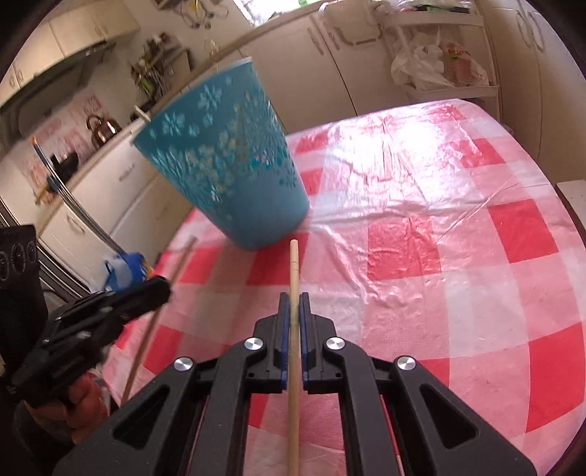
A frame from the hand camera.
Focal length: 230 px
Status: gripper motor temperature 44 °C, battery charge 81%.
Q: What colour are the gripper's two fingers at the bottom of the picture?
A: The gripper's two fingers are black.
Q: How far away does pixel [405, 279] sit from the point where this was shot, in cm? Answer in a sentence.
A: The camera sees pixel [405, 279] at a depth of 14 centimeters.
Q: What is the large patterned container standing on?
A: It is standing on a table covered with a checked cloth.
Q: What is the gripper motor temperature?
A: 44 °C
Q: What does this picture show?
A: A black gripper holds a thin wooden stick over a table with a red-and-white checked cloth and a teal container, with kitchen cabinets behind.
